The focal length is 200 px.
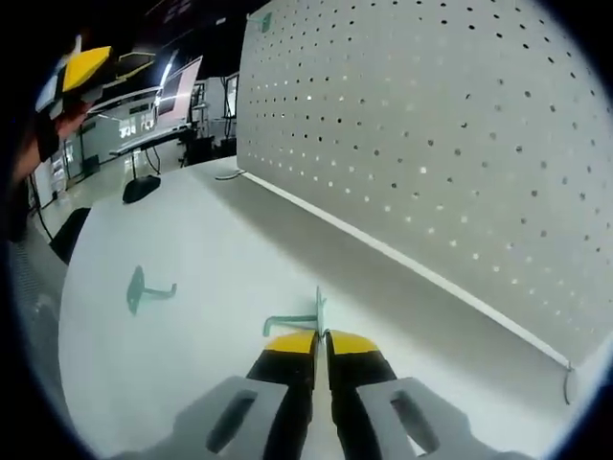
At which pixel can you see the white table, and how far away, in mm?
[192,249], 188 mm

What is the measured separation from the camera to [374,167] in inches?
7.51

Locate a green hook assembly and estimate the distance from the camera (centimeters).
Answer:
(316, 318), 14.3 centimeters

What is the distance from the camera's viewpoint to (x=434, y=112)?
0.13 metres

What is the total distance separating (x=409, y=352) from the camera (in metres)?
0.12

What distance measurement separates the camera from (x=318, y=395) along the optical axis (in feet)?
0.31

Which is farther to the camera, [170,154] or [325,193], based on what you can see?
[170,154]

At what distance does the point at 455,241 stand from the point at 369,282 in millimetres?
91

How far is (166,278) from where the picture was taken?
0.15 meters

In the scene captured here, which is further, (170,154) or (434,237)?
(170,154)

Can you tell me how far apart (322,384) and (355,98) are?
24.5 cm

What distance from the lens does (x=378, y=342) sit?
0.420ft

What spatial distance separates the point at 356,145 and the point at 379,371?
0.20 m

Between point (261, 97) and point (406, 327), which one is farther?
point (261, 97)

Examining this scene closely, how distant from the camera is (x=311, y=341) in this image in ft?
0.32

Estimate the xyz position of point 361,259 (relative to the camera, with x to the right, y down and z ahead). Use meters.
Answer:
(0.044, 0.025, 0.205)

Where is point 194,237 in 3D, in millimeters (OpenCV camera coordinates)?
(-146, 2, 206)

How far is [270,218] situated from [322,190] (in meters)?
0.08

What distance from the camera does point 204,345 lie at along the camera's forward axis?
0.11 metres

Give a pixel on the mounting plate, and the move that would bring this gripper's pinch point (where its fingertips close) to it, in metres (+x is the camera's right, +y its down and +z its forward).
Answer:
(431, 125), offset (0.084, -0.149, 0.006)
